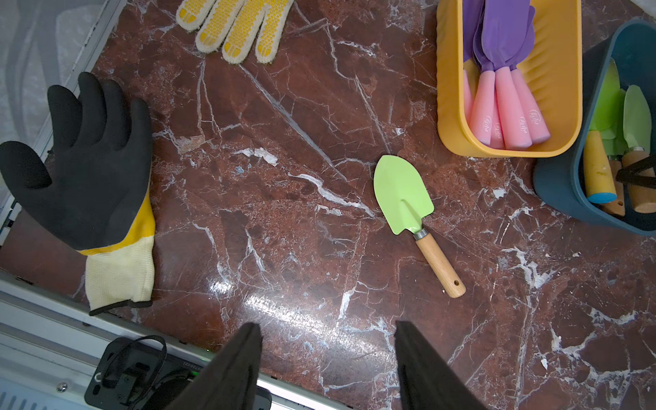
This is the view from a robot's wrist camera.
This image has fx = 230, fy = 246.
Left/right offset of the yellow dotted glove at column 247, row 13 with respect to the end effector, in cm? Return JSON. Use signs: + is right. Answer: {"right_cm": -10.0}
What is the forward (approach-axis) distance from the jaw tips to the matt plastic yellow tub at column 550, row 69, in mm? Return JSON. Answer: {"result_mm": 292}
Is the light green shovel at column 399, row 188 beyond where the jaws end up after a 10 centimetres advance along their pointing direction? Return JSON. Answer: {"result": true}
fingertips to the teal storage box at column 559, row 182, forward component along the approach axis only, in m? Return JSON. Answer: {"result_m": 0.217}
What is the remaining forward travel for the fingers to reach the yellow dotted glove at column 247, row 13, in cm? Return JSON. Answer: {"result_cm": 29.7}
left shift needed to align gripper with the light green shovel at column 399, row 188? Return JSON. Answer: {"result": false}
